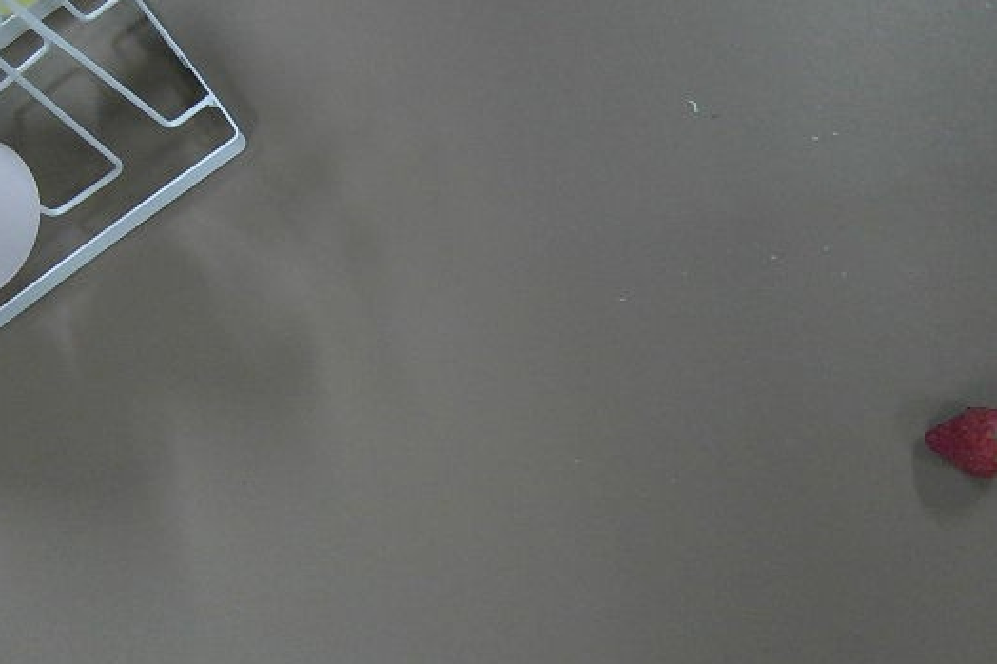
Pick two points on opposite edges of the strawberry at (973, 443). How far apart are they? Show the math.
Real size ≈ 2.8 cm
Edge pixels: (973, 408), (973, 474)
Size in pixels = 474 - 408 = 66 px
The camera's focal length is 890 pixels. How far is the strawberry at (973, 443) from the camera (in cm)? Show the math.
Depth = focal length × real size / size in pixels = 890 × 2.8 / 66 = 37.8 cm
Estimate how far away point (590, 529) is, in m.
0.40
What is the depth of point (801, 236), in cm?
42.3
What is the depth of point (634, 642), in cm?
39.3
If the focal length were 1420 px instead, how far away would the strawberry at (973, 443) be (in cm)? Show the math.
Depth = focal length × real size / size in pixels = 1420 × 2.8 / 66 = 60.2 cm
